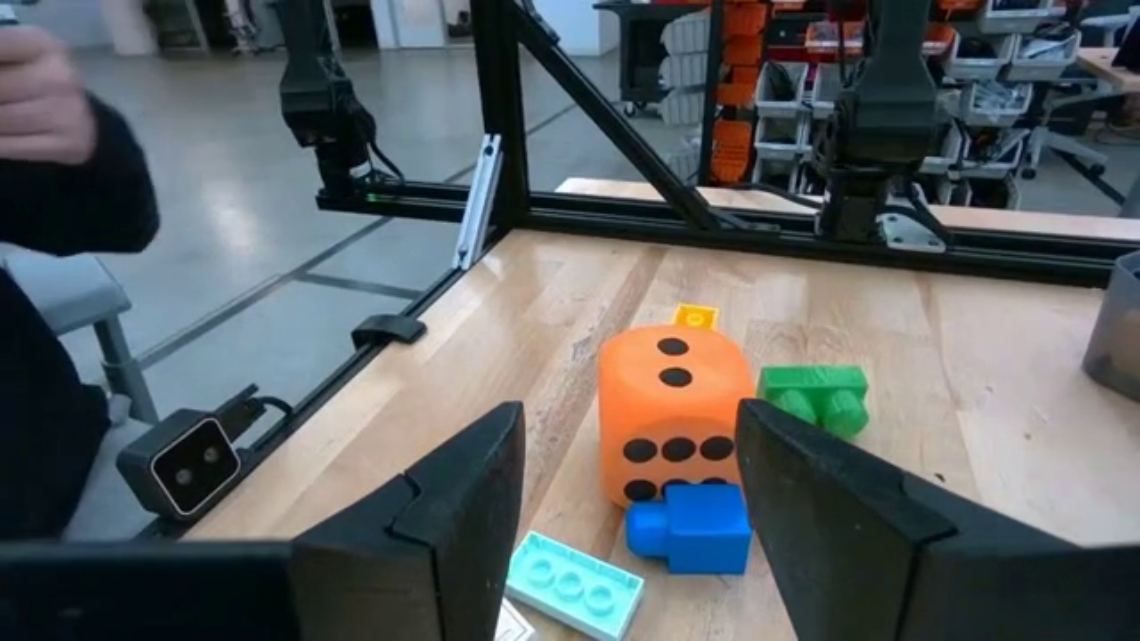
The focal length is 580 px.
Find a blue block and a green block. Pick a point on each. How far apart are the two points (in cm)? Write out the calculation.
Blue block: at (690, 531), depth ≈ 27.4 cm
Green block: at (816, 392), depth ≈ 35.7 cm
Difference in the image plane ≈ 11.1 cm
Depth difference = 35.7 - 27.4 = 8.3 cm
Total distance = √(difference in the image plane² + depth difference²) = √(11.1² + 8.3²) = 13.9 cm
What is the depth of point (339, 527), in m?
0.060
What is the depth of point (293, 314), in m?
2.134
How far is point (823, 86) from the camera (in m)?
2.089
